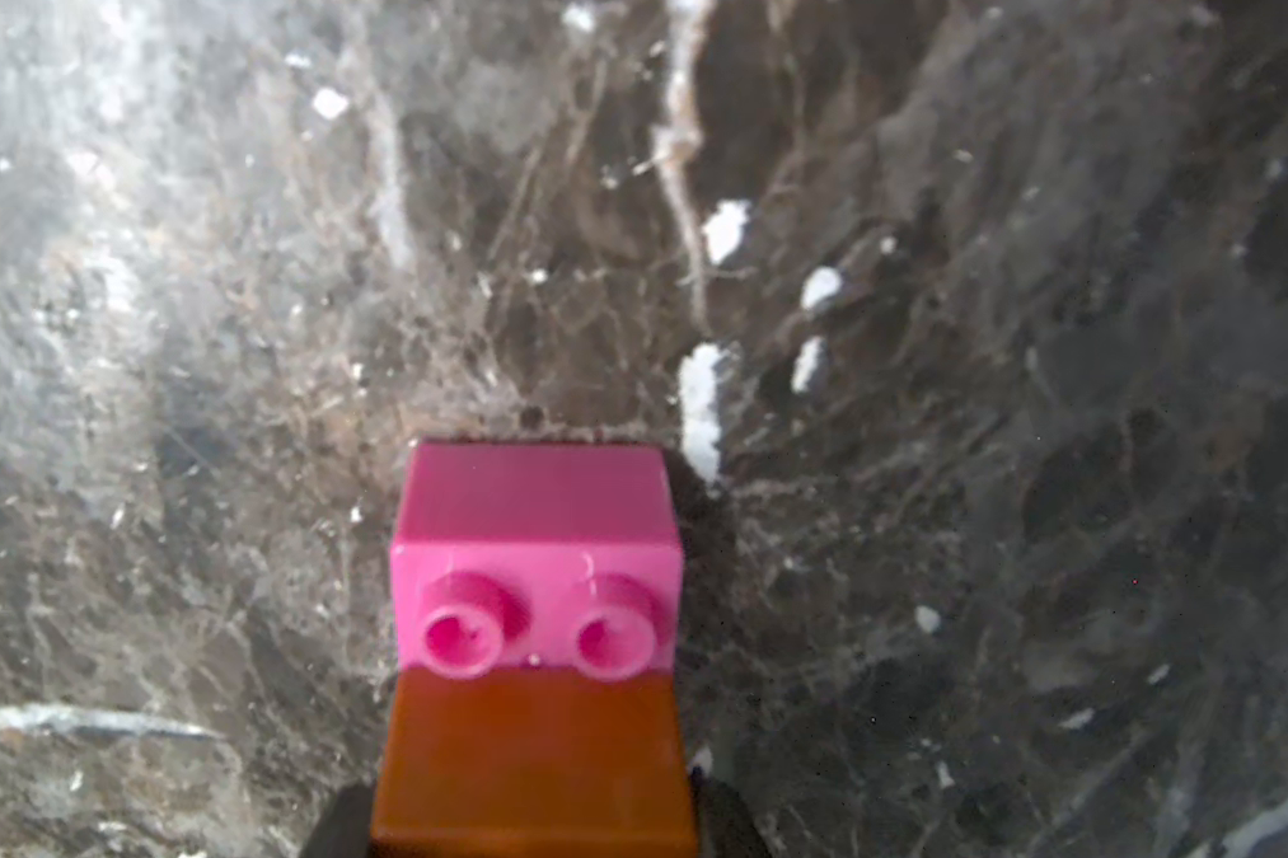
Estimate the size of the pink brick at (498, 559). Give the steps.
Physical size ≈ 3.2 cm
Edges: (390, 559), (682, 561)
Apparent size = √((682 − 390)² + (561 − 559)²) = 292 px
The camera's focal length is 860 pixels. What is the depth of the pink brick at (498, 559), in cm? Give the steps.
Distance from the camera = focal length × physical size / apparent size = 860 × 3.2 / 292 = 9.4 cm
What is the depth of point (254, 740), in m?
0.135
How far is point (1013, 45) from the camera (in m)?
0.088
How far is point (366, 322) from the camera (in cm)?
10.4
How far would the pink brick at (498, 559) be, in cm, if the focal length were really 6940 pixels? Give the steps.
Distance from the camera = focal length × physical size / apparent size = 6940 × 3.2 / 292 = 76.1 cm
